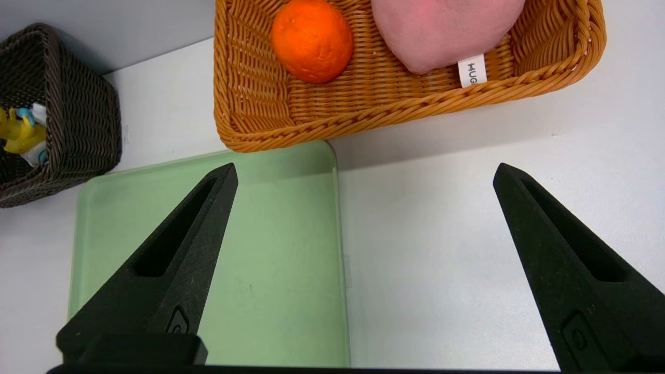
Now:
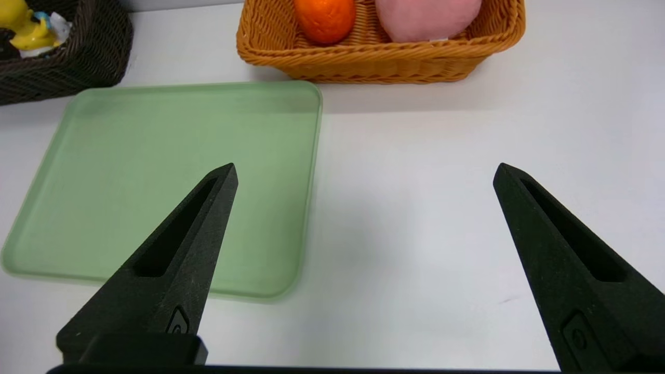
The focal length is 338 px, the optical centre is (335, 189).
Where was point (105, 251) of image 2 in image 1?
hidden
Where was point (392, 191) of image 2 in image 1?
[441, 268]
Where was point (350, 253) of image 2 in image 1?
[403, 351]
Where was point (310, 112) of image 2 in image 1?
[325, 173]
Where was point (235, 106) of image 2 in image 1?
[240, 176]
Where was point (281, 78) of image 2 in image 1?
hidden
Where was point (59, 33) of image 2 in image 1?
[45, 123]
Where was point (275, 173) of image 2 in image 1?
[300, 257]
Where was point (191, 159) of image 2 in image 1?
hidden
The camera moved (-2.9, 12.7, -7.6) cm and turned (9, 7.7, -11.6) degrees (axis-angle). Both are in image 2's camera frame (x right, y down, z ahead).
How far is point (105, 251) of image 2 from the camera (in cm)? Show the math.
Match in image 1: hidden, so can't triangulate
Estimated depth ~ 39.7 cm
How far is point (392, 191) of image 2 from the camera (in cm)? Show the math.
Match in image 1: (441, 268)
Lens distortion: small
Without the rotation = (441, 268) rotated by (-9, -7.7, 11.6) degrees = (374, 339)
Disparity in y = 339 - 191 = 148 px
Pixels from centre = 339 - 189 = 150 px
Depth = (focal length * move down - pixels from centre * move ahead) / disparity = (338 * 12.7 - 150 * (-7.6)) / 148 = (4292.6 - (-1140)) / 148 = 5432.6 / 148 = 36.7 cm
